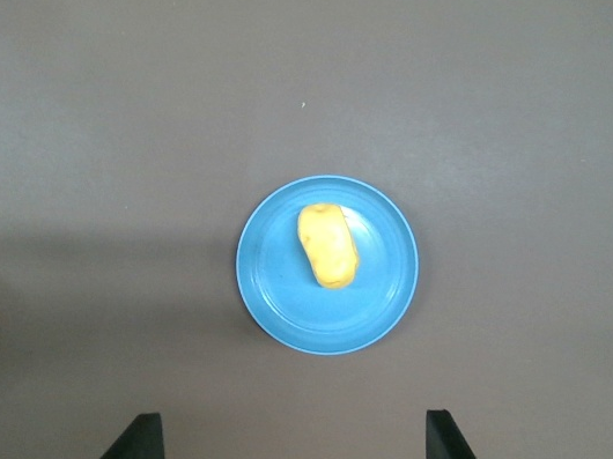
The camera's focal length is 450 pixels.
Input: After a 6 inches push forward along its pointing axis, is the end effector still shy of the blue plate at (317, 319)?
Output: Yep
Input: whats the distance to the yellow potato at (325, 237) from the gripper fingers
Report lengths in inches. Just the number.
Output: 11.8
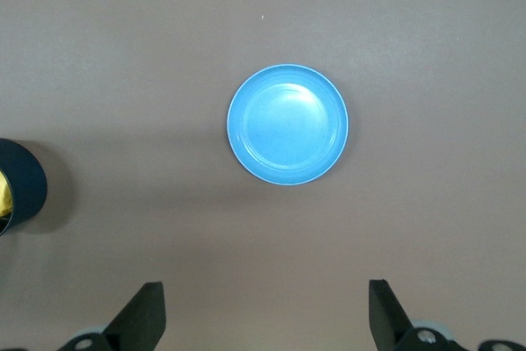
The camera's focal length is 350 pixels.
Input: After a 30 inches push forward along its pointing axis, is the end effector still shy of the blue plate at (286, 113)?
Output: Nope
